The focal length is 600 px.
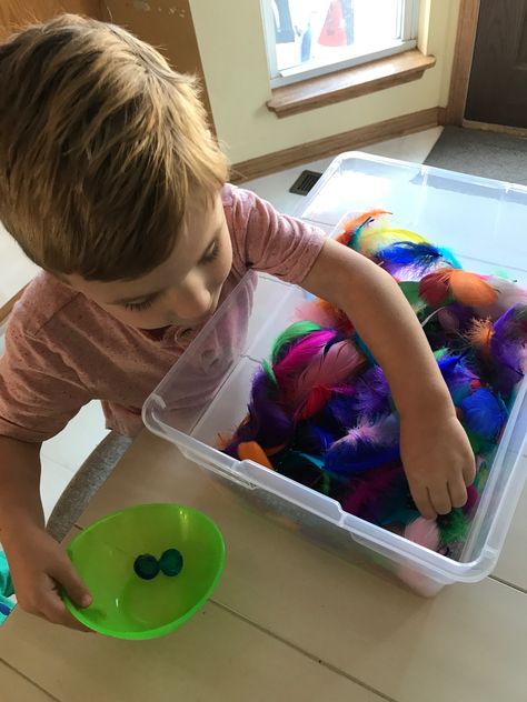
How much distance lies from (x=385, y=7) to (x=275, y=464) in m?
1.34

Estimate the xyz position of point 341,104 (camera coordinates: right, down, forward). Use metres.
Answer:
(0.20, -0.63, 1.55)

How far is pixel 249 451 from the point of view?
0.60 m

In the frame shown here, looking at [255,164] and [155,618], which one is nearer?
[155,618]

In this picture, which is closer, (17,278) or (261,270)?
(261,270)

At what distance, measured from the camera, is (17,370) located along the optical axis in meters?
0.64

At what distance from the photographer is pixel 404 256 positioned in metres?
0.74

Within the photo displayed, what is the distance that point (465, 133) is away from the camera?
1.57 metres

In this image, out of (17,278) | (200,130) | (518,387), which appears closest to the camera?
(200,130)

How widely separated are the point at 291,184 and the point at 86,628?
1258 millimetres

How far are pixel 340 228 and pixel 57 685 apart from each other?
0.62 meters

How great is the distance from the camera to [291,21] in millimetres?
1487

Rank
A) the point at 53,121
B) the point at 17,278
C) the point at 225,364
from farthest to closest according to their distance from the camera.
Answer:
the point at 17,278, the point at 225,364, the point at 53,121

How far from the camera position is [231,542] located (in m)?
0.60

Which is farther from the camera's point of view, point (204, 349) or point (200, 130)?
point (204, 349)

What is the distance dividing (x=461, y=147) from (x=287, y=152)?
0.45 metres

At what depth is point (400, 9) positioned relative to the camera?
1470mm

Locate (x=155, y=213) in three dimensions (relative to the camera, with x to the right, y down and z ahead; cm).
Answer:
(-8, -10, 44)

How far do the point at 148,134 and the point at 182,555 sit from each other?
1.29 ft

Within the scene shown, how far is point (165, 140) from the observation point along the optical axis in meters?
0.44

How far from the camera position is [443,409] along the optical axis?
0.57 m

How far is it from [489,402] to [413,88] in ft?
3.95

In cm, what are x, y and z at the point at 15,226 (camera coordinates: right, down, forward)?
(-20, -10, 48)
